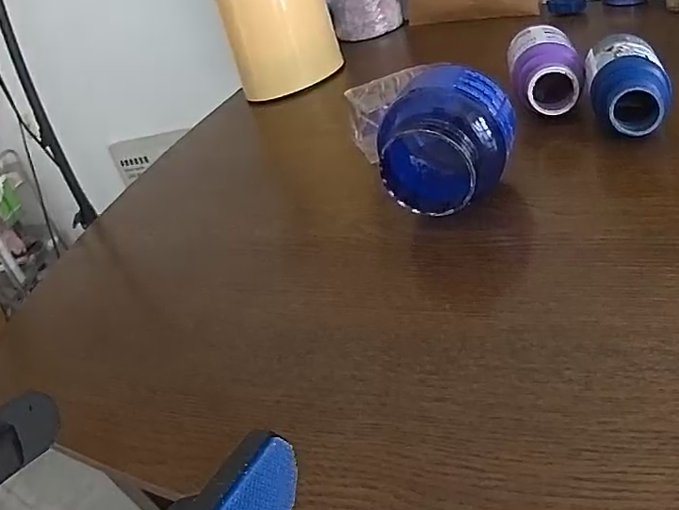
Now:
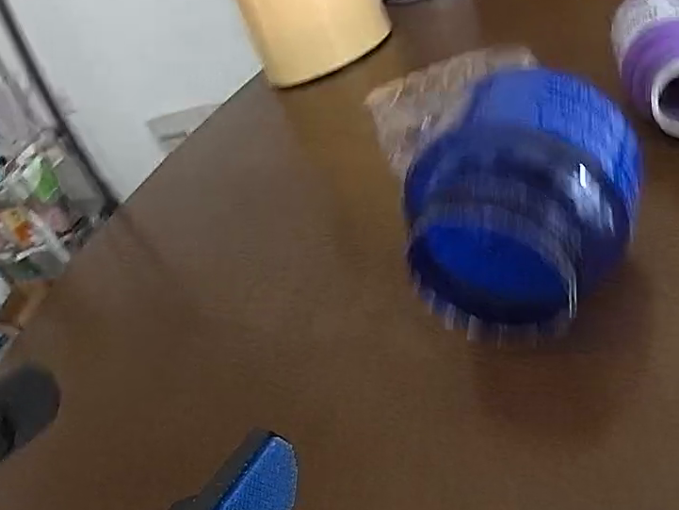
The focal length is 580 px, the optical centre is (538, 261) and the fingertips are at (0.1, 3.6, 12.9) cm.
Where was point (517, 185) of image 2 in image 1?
[444, 121]
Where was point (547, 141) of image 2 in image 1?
[462, 101]
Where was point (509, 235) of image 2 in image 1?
[436, 147]
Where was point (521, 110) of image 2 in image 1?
[446, 83]
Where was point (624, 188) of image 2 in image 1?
[505, 131]
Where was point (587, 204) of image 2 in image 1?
[484, 135]
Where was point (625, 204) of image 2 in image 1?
[505, 140]
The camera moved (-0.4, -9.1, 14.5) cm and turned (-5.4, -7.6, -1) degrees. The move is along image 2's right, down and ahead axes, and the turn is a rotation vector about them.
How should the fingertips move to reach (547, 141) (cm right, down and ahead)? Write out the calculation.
Match in image 1: (462, 101)
Lens distortion: too large to triangulate
Estimated depth: about 18.9 cm
Right of the camera = (x - centre x) * depth / focal length = (547 - 538) * 18.9 / 580 = 0.3 cm
Down from the camera = (y - centre y) * depth / focal length = (141 - 261) * 18.9 / 580 = -3.9 cm
Offset = (right, down, depth) - fingertips = (0.3, -3.9, 18.9) - (0.1, 3.6, 12.9) = (0.2, -7.5, 6.0) cm
Between the fingers? no
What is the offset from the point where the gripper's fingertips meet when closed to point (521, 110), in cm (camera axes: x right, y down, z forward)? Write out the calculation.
Match in image 1: (446, 83)
Lens distortion: too large to triangulate
Estimated depth: about 19.8 cm
Right of the camera = (x - centre x) * depth / focal length = (521 - 538) * 19.8 / 580 = -0.6 cm
Down from the camera = (y - centre y) * depth / focal length = (110 - 261) * 19.8 / 580 = -5.2 cm
Offset = (right, down, depth) - fingertips = (-0.6, -5.2, 19.8) - (0.1, 3.6, 12.9) = (-0.7, -8.8, 6.9) cm
Between the fingers? no
